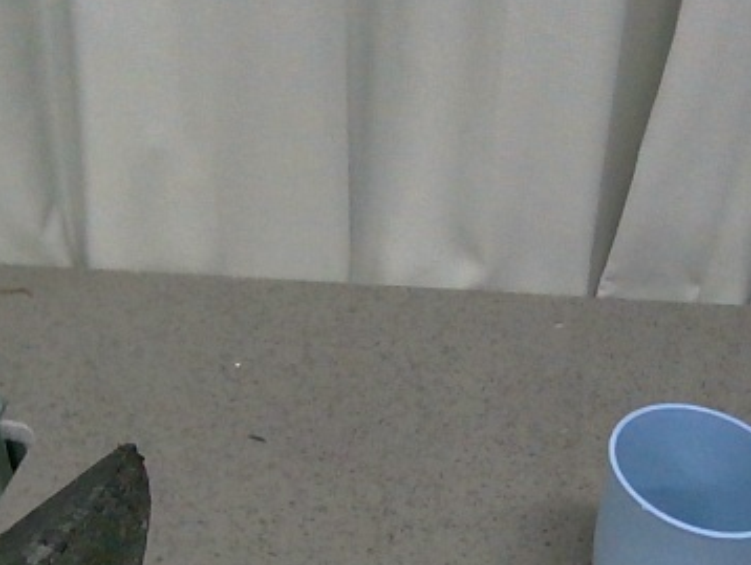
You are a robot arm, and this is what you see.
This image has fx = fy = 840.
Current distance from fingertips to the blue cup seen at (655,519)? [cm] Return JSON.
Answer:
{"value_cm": 25.3}
